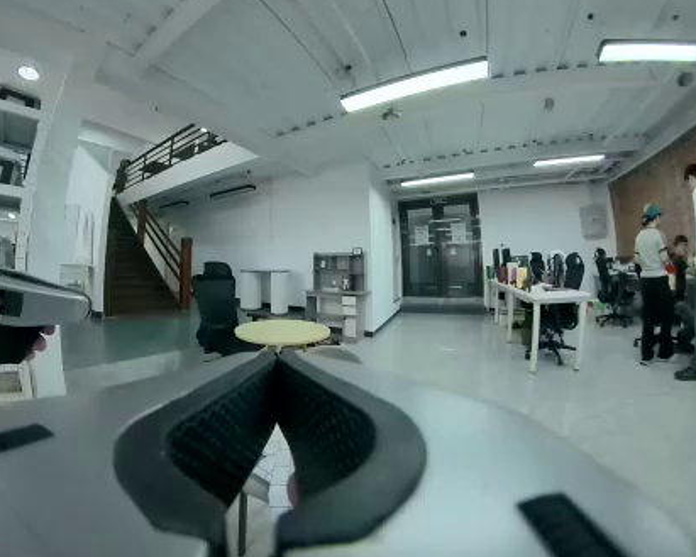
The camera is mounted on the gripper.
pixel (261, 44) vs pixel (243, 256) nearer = pixel (261, 44)
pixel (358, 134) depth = 3.24 m
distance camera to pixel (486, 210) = 5.16 m
